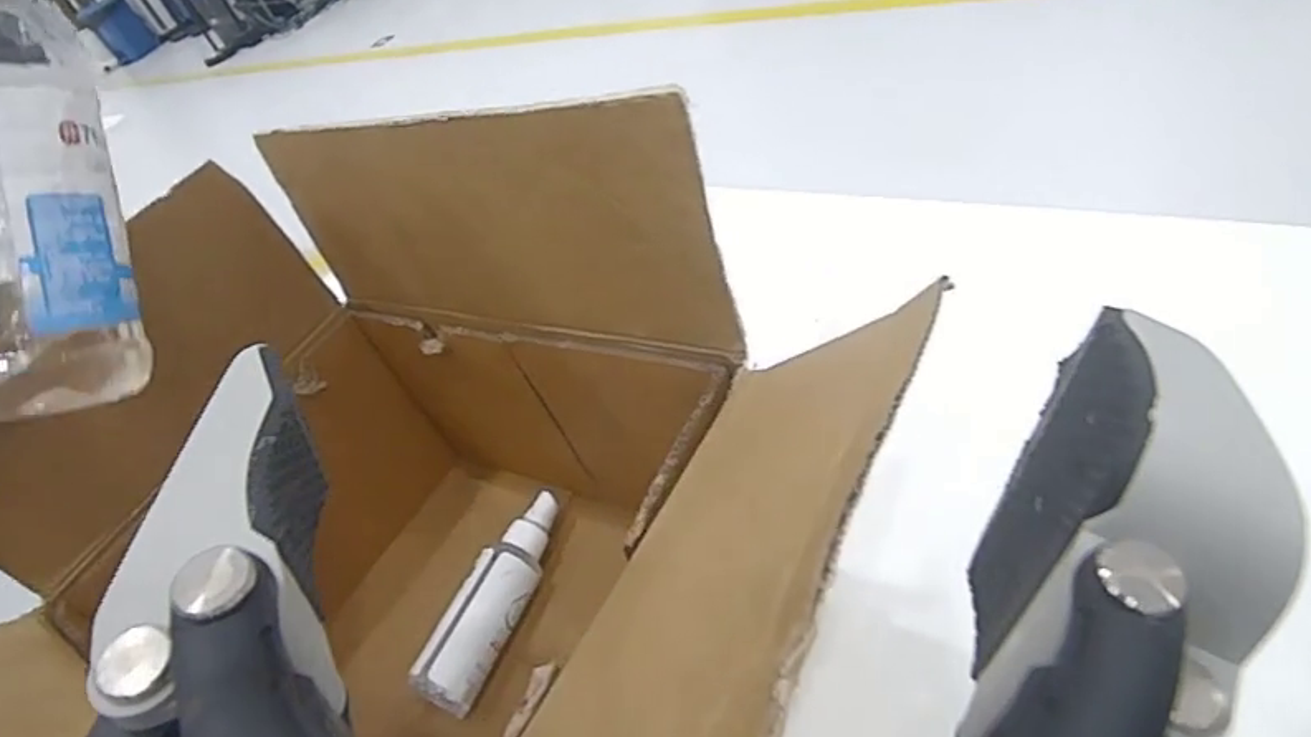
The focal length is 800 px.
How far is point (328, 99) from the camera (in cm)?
358.0
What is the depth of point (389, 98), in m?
3.30
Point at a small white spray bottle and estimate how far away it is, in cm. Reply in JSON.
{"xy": [490, 610], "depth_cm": 46.1}
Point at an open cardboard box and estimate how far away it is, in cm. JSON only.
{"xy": [510, 255], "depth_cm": 40.2}
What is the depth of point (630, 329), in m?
0.38
